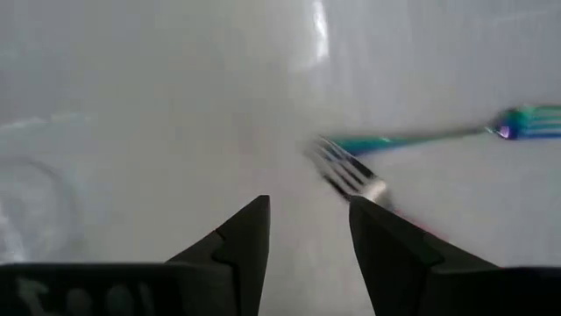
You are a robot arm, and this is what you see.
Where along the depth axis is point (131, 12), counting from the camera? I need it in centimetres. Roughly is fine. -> 17 centimetres
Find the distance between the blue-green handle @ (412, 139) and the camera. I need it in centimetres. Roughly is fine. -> 20 centimetres
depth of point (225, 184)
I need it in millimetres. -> 200 millimetres
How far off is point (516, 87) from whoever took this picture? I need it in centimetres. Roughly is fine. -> 20 centimetres
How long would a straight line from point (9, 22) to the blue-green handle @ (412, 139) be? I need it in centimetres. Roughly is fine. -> 26 centimetres
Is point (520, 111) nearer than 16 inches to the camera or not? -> Yes
